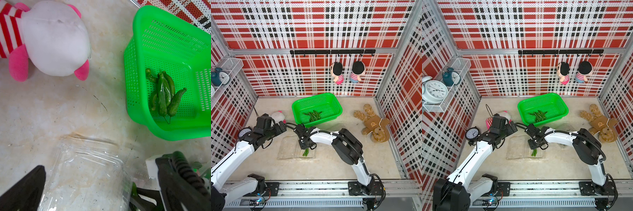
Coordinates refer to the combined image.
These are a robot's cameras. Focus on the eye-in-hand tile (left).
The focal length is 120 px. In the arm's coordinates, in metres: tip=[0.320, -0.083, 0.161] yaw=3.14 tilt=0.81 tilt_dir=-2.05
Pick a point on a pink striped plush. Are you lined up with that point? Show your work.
Pink striped plush: pixel (49, 40)
Where the gripper would land if lowered straight down: (67, 149)
Error right in the image ≈ -0.048 m
Error up in the image ≈ 0.154 m
Image right, in the arm's axes = (cos(yaw), sin(yaw)) = (cos(3.14), sin(3.14)) = (-1.000, 0.002)
Image up, in the arm's axes = (-sin(yaw), cos(yaw)) = (-0.002, -1.000)
Move = error right · image right + error up · image up = -0.048 · (-1.000, 0.002) + 0.154 · (-0.002, -1.000) = (0.048, -0.154) m
Goal = tip + move = (0.320, -0.083) + (0.048, -0.154) = (0.368, -0.237) m
Length of the move = √(0.048² + (-0.154)²) = 0.161 m
Lined up (within 0.02 m)? 0.161 ≥ 0.02, so no
